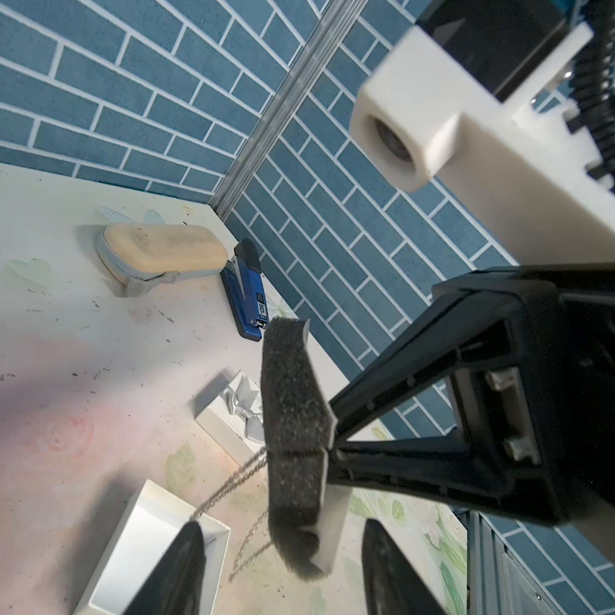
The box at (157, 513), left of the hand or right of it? Left.
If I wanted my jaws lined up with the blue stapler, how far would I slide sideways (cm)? 5.6 centimetres left.
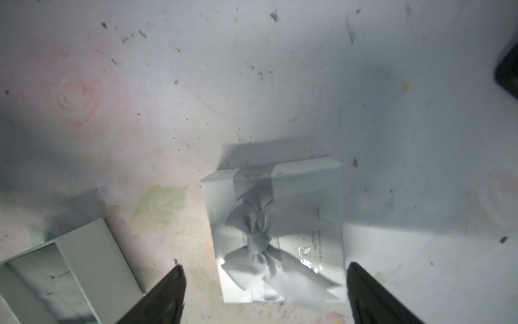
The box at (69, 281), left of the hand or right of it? Left.
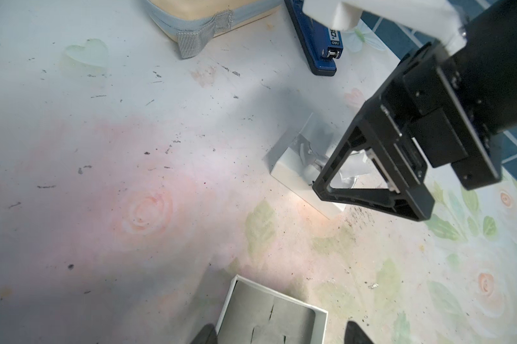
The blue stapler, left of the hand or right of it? Right.
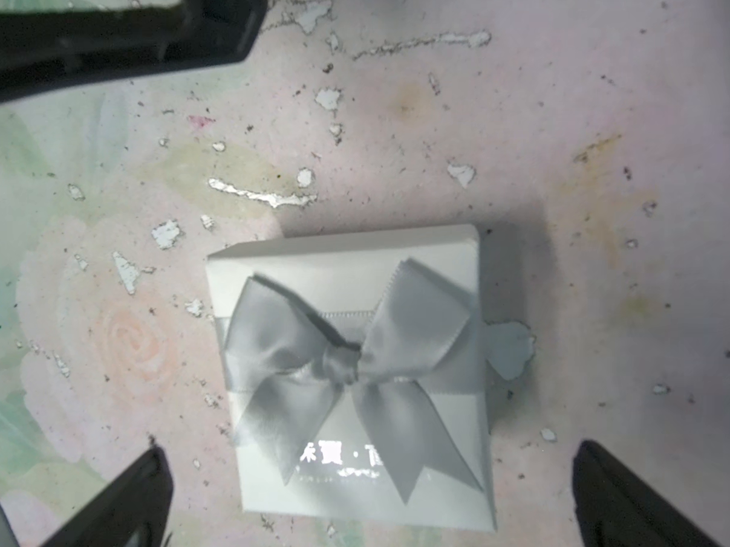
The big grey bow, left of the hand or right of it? Left.
